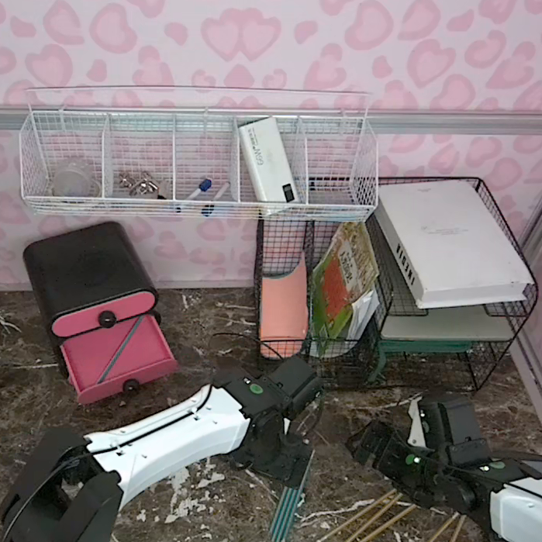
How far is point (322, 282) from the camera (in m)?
1.15
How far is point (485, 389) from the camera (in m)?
1.05
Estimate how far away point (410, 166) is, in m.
1.07
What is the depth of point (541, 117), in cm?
97.3
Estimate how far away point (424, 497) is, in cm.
75.9
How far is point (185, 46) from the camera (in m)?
0.91
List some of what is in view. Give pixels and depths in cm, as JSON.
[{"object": "pink folder", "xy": [283, 301], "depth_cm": 111.2}, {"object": "black wire file rack", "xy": [324, 298], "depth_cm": 111.0}, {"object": "white box in basket", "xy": [271, 169], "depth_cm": 93.5}, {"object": "green red booklet", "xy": [346, 282], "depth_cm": 103.4}, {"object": "black wire paper tray", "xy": [486, 330], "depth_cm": 92.3}, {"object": "white paper stack", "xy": [456, 251], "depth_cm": 93.7}]
